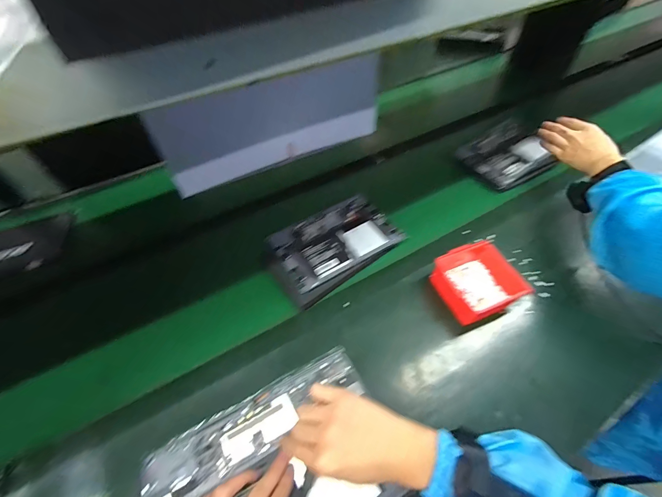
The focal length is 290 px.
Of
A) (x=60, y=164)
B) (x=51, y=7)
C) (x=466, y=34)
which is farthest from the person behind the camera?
(x=466, y=34)

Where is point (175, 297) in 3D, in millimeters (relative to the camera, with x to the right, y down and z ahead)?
(-471, 148, 893)

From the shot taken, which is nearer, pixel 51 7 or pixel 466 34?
pixel 51 7

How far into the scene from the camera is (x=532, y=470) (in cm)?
28.0

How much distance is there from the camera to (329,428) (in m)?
0.286

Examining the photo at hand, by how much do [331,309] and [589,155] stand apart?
62.4 centimetres

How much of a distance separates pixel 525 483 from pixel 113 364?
2.160ft

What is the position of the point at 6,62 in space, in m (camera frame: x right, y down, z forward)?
(-0.176, -0.101, 0.160)

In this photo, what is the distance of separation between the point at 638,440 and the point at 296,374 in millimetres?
719

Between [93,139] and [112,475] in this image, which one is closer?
[112,475]

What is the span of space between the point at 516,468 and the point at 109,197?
1.057 metres

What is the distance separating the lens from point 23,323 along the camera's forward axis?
0.652m

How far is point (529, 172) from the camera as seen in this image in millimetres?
751

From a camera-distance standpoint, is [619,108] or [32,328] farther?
[619,108]

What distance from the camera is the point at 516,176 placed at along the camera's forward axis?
74.3cm

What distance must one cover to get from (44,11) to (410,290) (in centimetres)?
55.9

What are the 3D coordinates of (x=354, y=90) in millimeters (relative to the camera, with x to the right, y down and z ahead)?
(52, -344, 643)

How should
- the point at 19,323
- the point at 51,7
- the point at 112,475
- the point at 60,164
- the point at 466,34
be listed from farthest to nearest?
the point at 466,34 > the point at 60,164 > the point at 19,323 > the point at 112,475 > the point at 51,7

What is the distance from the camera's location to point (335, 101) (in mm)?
639

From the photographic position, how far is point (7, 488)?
1.406ft

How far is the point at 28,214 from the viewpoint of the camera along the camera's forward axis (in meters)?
0.848

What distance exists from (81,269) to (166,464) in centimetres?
56.2

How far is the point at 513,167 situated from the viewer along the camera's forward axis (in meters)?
0.756
